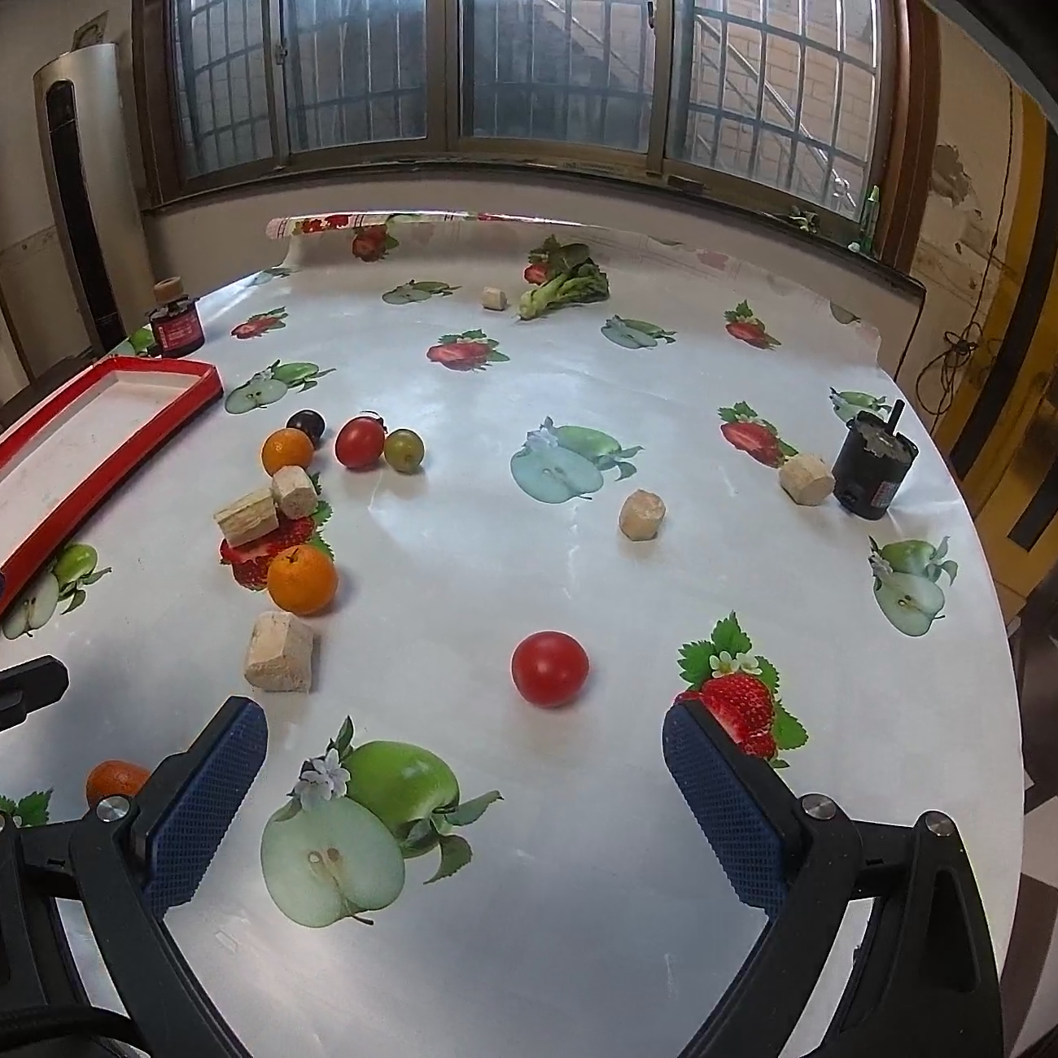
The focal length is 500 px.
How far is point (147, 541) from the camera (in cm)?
28.1
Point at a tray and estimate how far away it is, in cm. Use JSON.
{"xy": [63, 461], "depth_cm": 34.7}
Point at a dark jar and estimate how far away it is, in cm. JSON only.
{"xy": [175, 325], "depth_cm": 44.4}
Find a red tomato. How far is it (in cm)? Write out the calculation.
Pixel: (551, 666)
Edges: (531, 634), (569, 701)
Span in pixels = √((569 − 531)² + (701 − 634)²) = 77 px
True span ≈ 3.2 cm
Distance from the camera = focal length × true span / span in pixels = 500 × 3.2 / 77 = 20.8 cm
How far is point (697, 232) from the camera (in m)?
0.969
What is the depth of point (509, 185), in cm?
108.5
